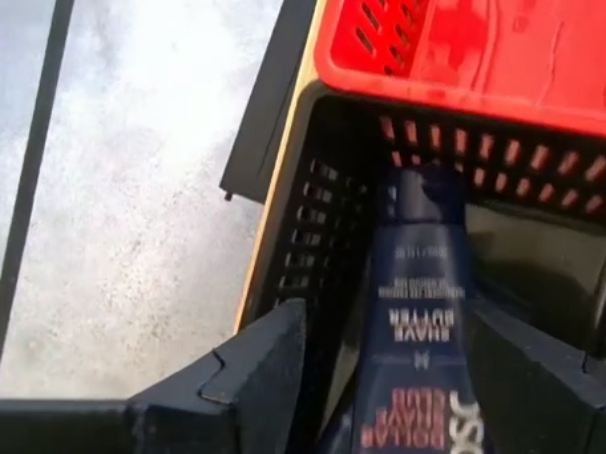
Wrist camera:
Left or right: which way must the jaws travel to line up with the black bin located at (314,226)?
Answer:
I'm going with left.
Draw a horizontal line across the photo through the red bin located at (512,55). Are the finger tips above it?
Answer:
No.
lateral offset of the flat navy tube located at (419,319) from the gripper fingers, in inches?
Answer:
Close to 0.4 inches to the right.
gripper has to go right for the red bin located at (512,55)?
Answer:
yes
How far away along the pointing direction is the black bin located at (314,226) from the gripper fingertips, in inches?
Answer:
1.1 inches forward.
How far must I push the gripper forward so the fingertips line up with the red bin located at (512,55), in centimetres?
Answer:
The red bin located at (512,55) is 6.4 centimetres ahead.
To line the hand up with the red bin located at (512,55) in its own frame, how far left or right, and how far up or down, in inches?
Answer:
The alignment correction needed for the red bin located at (512,55) in the tool frame is 1.9 inches to the right and 2.6 inches up.
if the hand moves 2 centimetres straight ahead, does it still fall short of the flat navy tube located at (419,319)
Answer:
no
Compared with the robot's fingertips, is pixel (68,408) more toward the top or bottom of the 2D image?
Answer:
Pixel (68,408) is nearer the bottom of the 2D image than the robot's fingertips.
